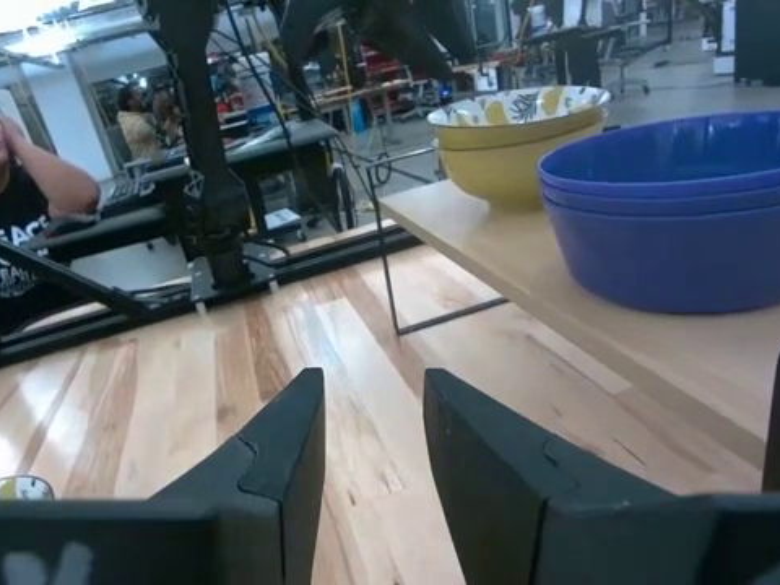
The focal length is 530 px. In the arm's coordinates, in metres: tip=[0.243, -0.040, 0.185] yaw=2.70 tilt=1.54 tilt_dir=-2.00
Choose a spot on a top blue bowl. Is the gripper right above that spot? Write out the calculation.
Top blue bowl: at (728, 153)
Spot straight below the gripper: below the picture
Offset right in the picture: about 0.189 m
Offset up in the picture: about 0.170 m
Picture right, in the arm's axes = (cos(yaw), sin(yaw)) = (cos(2.70), sin(2.70)) = (-0.904, 0.427)
Picture up, in the arm's axes = (-sin(yaw), cos(yaw)) = (-0.427, -0.904)
Move = offset right * picture right + offset up * picture up = 0.189 * (-0.904, 0.427) + 0.170 * (-0.427, -0.904) = (-0.243, -0.073) m
Target = tip + move = (0.243, -0.040) + (-0.243, -0.073) = (0.000, -0.113) m
Distance to move = sqrt((-0.243)^2 + (-0.073)^2) = 0.254 m
Lined up (within 0.02 m)? 0.254 >= 0.02, so no
